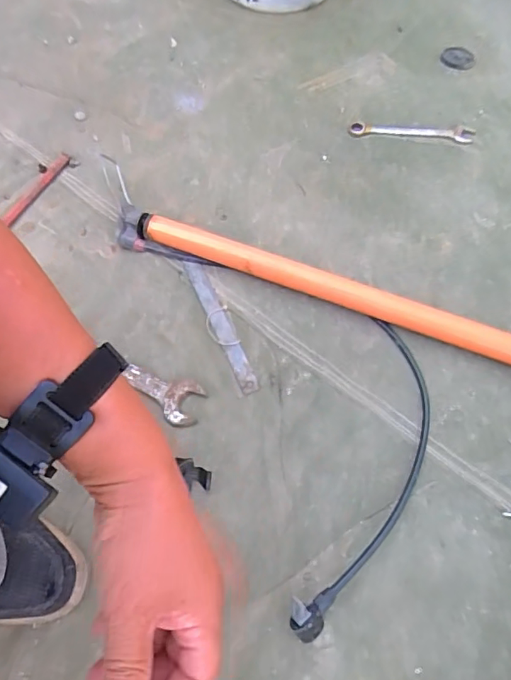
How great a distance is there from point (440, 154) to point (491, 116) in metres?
0.114

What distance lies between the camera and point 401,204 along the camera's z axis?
70.4 cm

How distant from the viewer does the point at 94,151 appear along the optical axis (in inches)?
31.58

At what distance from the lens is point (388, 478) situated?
0.548 meters

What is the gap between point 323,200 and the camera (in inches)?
28.51

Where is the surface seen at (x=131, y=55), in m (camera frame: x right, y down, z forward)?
(-0.217, -0.500, 0.876)

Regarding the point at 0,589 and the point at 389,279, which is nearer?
the point at 0,589

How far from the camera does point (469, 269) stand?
0.659 metres

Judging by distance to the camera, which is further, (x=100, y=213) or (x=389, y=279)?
(x=100, y=213)

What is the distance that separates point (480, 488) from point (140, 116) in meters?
0.751

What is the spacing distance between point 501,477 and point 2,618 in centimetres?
52.9

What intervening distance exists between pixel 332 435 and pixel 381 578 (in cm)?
15.4

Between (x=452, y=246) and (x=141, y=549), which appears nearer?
(x=141, y=549)

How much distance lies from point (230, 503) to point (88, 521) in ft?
0.516

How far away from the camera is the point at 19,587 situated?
0.483m

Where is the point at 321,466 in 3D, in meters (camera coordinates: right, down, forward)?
(0.074, 0.143, 0.560)

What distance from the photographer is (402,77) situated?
796mm

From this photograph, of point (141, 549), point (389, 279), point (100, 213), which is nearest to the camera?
point (141, 549)

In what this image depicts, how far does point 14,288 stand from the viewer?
0.892 ft

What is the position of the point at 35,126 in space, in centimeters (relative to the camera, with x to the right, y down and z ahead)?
(-37.6, -36.6, 85.2)

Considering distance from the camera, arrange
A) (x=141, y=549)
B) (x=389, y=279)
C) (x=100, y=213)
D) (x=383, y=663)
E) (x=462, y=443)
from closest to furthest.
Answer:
(x=141, y=549) < (x=383, y=663) < (x=462, y=443) < (x=389, y=279) < (x=100, y=213)

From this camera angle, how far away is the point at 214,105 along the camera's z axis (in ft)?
2.709

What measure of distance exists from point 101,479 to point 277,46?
0.853 meters
